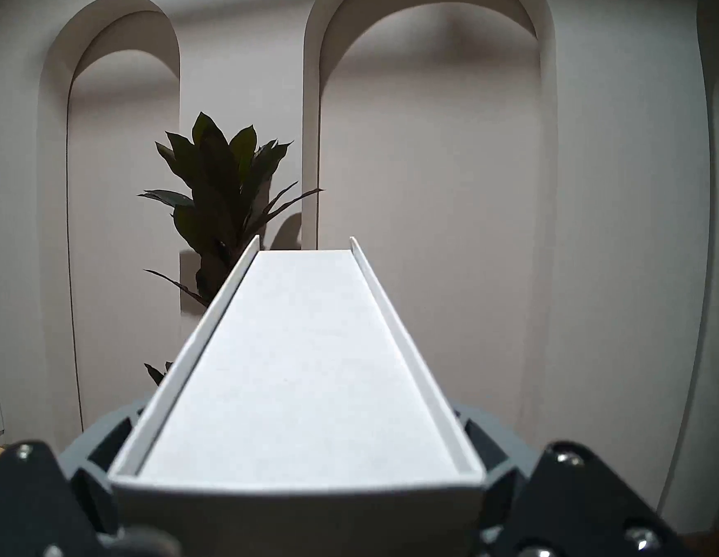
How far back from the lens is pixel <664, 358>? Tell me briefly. Pixel <664, 358> is at a depth of 1.21 m.
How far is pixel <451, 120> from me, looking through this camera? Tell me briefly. In camera coordinates, pixel <451, 120> has a depth of 1.41 m.
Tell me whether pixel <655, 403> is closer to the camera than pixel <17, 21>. yes
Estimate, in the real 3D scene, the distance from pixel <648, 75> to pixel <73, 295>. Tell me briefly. The real-world distance between pixel <648, 75> and pixel <73, 295> is approximately 2.52 m.
